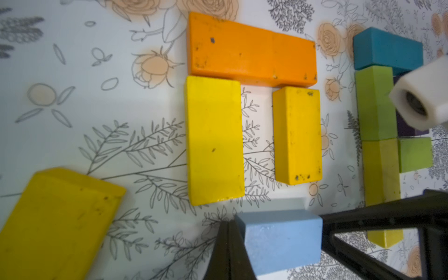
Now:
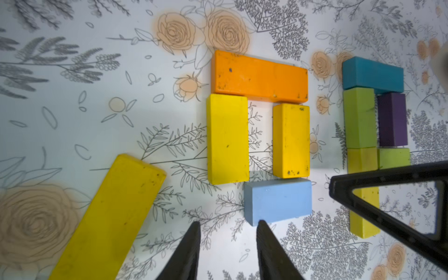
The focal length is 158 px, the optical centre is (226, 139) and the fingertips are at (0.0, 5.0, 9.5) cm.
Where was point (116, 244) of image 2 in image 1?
out of view
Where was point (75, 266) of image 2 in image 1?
out of view
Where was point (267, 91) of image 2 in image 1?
[264, 70]
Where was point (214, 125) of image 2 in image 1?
[193, 120]
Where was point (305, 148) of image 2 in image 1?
[316, 143]
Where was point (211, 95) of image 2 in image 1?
[188, 78]
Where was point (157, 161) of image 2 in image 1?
[113, 174]
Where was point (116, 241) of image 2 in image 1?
out of view
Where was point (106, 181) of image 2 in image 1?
[15, 215]
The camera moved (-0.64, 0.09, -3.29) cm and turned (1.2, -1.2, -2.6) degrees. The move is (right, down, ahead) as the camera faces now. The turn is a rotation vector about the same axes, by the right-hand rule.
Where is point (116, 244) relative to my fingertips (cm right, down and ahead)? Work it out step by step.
Match in image 1: out of view, so can't triangulate
Estimated depth ~ 9.0 cm
Right of the camera ~ -6.3 cm
Down from the camera ~ 5.6 cm
From the fingertips = (right, down, depth) - fingertips = (-6.3, 5.6, 9.0) - (0.0, 5.0, 9.5) = (-6.3, 0.6, -0.5) cm
Would the fingertips close on that exact spot? no
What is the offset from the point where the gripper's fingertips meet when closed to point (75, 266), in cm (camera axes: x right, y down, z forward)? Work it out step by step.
Match in image 1: out of view, so can't triangulate
Estimated depth ~ 8.4 cm
Right of the camera ~ -8.0 cm
Down from the camera ~ 6.3 cm
From the fingertips = (right, down, depth) - fingertips = (-8.0, 6.3, 8.4) - (0.0, 5.0, 9.5) = (-8.0, 1.3, -1.1) cm
Would the fingertips close on that exact spot? no
